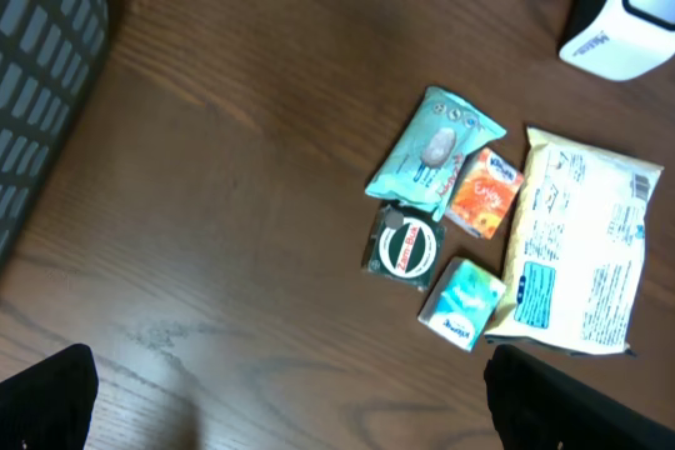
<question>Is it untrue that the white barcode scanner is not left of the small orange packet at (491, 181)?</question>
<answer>No</answer>
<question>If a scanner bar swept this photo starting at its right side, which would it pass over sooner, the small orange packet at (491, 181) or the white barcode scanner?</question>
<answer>The white barcode scanner</answer>
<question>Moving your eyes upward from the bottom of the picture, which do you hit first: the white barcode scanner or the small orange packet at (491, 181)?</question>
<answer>The small orange packet</answer>
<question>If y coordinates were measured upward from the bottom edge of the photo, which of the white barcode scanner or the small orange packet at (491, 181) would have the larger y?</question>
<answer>The white barcode scanner</answer>
